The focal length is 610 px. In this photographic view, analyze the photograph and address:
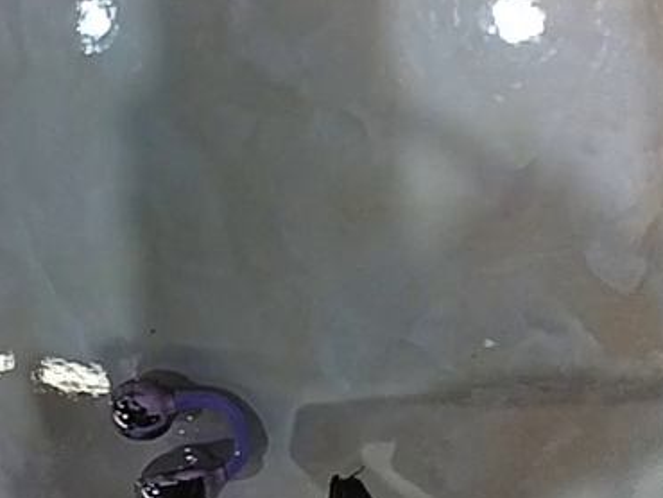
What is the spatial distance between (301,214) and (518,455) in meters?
0.07

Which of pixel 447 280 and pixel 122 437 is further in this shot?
pixel 122 437

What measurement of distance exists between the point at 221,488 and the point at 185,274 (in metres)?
0.05

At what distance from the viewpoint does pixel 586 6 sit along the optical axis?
0.09 m

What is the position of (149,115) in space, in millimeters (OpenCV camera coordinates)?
(-31, -23, 100)

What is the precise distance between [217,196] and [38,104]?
38 millimetres

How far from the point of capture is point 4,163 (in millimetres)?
106

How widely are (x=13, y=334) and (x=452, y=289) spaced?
91 mm

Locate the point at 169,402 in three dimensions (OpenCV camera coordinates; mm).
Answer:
(-31, 30, 113)

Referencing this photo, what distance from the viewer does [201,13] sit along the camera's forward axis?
0.09 metres

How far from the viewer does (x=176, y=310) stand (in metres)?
0.11

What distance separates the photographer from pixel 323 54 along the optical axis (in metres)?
0.09

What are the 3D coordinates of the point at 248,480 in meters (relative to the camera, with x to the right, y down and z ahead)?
(-0.017, 0.050, 0.124)

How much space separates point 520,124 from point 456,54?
0.01 m

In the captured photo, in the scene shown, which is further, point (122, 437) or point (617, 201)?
point (122, 437)

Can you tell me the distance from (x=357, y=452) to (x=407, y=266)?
0.135 ft

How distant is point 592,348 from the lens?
10.6 cm

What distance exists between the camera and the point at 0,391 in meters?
0.12

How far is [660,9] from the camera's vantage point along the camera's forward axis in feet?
0.28

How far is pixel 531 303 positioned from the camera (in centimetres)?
10.4

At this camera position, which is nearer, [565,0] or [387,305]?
[565,0]
